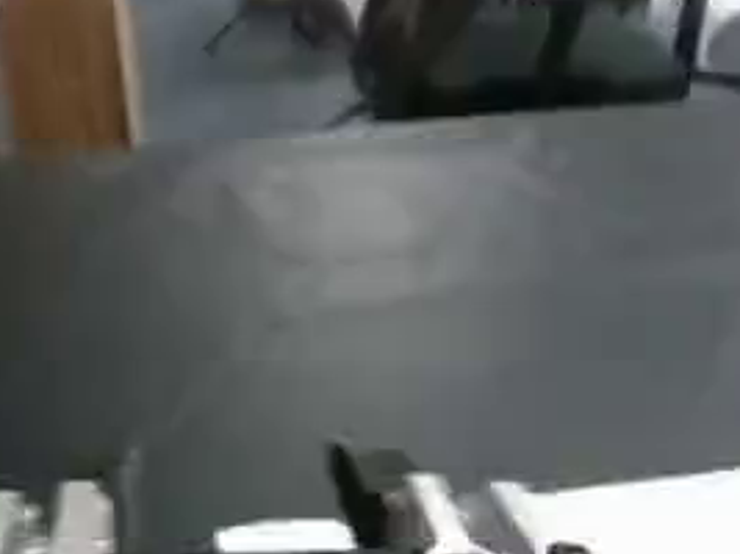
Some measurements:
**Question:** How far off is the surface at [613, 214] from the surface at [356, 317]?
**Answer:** ~14.4 cm

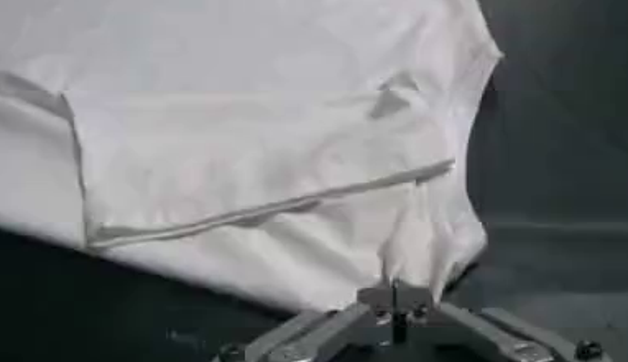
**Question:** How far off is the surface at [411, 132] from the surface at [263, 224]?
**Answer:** ~8.4 cm

